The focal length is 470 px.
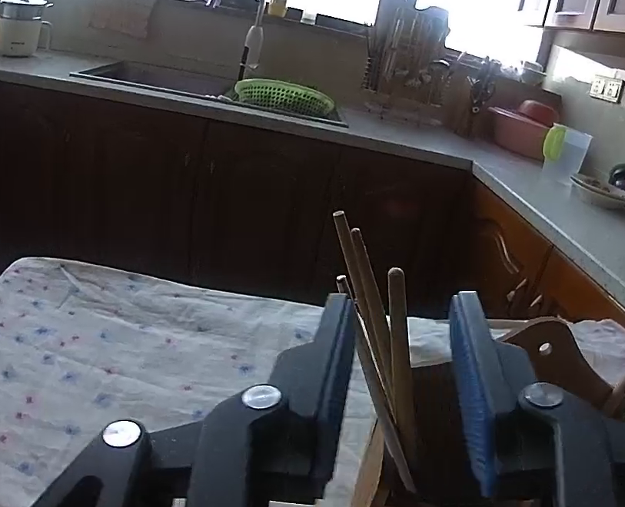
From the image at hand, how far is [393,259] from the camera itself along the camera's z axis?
3.740ft

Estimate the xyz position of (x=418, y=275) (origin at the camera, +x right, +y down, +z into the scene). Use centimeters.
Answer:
(25.7, 5.6, 116.4)

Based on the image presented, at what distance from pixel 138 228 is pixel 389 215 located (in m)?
0.587

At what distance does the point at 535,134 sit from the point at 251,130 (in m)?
0.901

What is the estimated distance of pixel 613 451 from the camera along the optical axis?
0.066 m

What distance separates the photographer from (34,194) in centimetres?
103.5

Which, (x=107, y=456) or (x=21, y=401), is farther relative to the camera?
(x=21, y=401)

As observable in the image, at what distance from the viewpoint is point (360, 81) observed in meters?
1.468

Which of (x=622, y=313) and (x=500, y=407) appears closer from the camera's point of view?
(x=500, y=407)

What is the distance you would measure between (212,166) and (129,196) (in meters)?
0.214

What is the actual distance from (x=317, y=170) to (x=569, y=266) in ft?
1.840

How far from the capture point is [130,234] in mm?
1090

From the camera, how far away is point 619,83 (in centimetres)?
125.8

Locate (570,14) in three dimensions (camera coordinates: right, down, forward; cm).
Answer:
(80.5, -74.7, 123.1)

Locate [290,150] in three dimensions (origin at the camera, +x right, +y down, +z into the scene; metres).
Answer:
(-0.050, -0.220, 1.024)

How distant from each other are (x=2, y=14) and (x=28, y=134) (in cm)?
40.7

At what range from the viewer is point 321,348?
0.098m

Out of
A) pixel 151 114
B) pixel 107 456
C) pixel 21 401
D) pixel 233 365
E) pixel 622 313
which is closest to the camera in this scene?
pixel 107 456

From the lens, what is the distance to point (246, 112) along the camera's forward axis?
0.993 metres

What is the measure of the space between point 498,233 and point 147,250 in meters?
0.817

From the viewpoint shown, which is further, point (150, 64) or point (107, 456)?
point (150, 64)

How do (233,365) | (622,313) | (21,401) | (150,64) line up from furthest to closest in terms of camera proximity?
(150,64)
(622,313)
(233,365)
(21,401)

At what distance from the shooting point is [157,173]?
1035 mm
